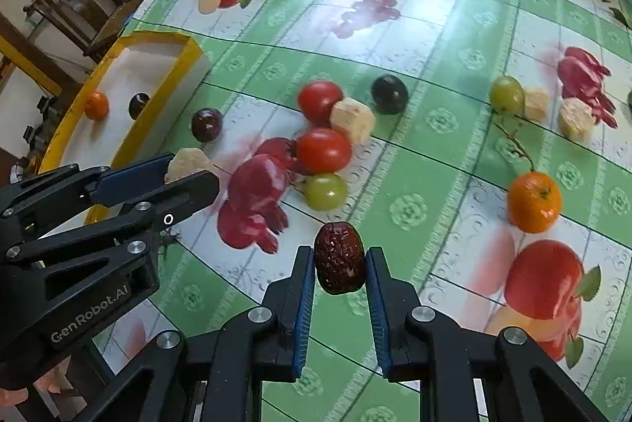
length (the wrinkled dark red date at x=338, y=257) (cm) ... 2.9
